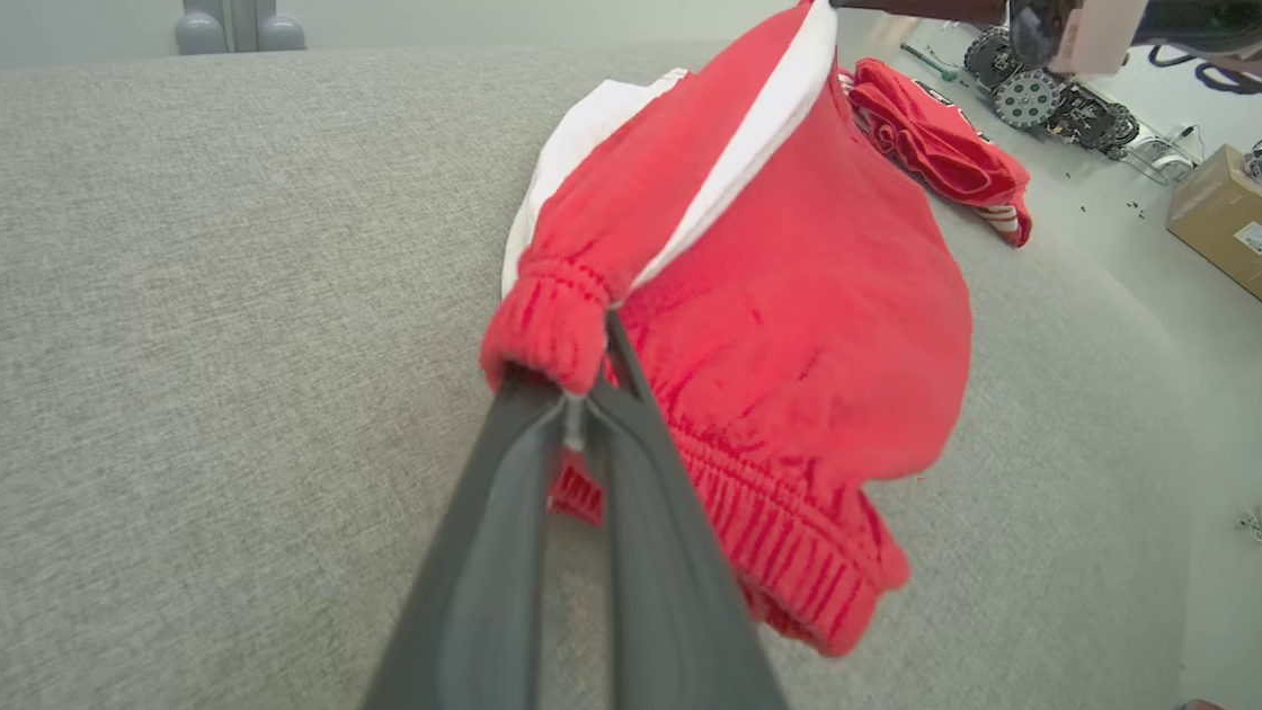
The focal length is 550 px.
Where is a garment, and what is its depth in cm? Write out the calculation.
Position in the image: (920, 130)
Endpoints: (850, 79), (1023, 203)
Apparent span = sqrt((1023 - 850)^2 + (203 - 79)^2) = 213 px
Actual span: about 15.2 cm
Depth = focal length * actual span / apparent span = 550 * 15.2 / 213 = 39.2 cm
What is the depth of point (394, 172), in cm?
22.5
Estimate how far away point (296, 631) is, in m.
0.118
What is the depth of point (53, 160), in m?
0.182
